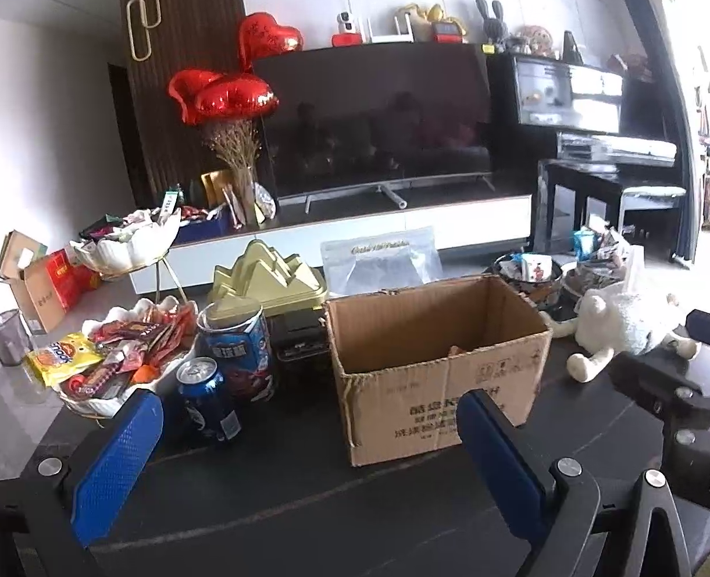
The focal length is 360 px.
Which is the more faraway one, point (535, 218) or point (54, 477)? -> point (535, 218)
I'd like the distance from the camera to point (92, 63). -> 7.6 feet
Figure out whether point (82, 93) or point (236, 542) is nearer the camera. -> point (236, 542)
What's the z-distance of point (430, 2) from the camera? -> 4.7 feet
Check whether the distance from the camera to point (348, 63) is below 3 feet. True or false? -> false
